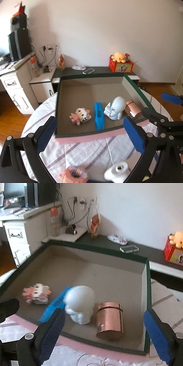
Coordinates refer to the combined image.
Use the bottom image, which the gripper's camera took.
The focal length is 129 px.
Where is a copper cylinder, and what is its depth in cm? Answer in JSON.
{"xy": [110, 323], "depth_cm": 18.0}
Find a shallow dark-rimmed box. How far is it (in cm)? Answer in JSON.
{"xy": [148, 301], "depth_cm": 21.4}
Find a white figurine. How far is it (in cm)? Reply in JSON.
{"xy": [80, 304], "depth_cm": 18.6}
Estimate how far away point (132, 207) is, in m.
0.999
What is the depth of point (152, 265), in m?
0.931
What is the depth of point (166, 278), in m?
0.934
